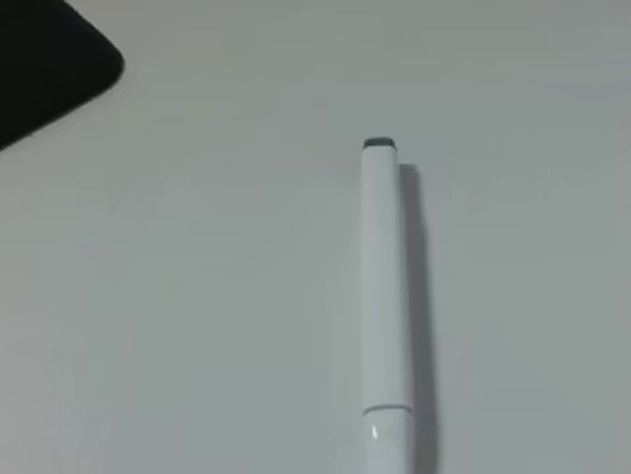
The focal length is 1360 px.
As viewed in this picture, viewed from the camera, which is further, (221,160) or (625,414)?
(221,160)

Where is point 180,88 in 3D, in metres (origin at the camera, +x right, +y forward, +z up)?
(-0.053, 0.540, 0.058)

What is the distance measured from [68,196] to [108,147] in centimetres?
2.8

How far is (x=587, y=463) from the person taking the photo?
41.7 cm

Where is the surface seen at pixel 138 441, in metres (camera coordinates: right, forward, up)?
(-0.056, 0.432, -0.065)

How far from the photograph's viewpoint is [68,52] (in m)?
0.55

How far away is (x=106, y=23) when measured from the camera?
1.862ft

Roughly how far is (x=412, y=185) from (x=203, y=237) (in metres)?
0.08

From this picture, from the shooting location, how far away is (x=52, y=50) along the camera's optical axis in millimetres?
550

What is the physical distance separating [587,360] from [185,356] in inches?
5.20

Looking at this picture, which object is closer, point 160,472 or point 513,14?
point 160,472

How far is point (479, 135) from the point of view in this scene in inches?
20.21

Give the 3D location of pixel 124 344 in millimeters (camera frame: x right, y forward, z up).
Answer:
(-64, 458, -36)

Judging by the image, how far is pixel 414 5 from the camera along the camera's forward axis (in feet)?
1.86

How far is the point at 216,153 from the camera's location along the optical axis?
1.690 ft

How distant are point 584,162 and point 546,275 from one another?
5.6 cm

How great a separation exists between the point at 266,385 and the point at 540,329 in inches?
3.65

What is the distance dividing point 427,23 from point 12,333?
0.21 metres

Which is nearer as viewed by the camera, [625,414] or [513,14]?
[625,414]

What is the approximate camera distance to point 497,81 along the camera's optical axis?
1.747 feet

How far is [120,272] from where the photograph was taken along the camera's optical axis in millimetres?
479
